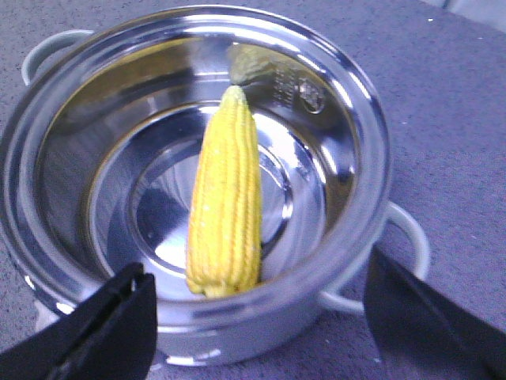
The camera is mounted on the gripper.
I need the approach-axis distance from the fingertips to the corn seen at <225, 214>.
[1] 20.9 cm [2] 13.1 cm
2
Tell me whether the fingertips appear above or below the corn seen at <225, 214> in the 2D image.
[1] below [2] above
1
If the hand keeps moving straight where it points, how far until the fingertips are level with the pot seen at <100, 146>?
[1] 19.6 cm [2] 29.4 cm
1
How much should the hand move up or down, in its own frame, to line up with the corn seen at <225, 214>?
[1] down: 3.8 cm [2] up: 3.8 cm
1
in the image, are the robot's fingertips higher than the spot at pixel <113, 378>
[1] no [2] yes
2
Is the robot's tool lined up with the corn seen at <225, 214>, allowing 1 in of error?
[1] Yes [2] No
2
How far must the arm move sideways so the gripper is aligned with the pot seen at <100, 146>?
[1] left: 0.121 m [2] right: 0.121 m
1
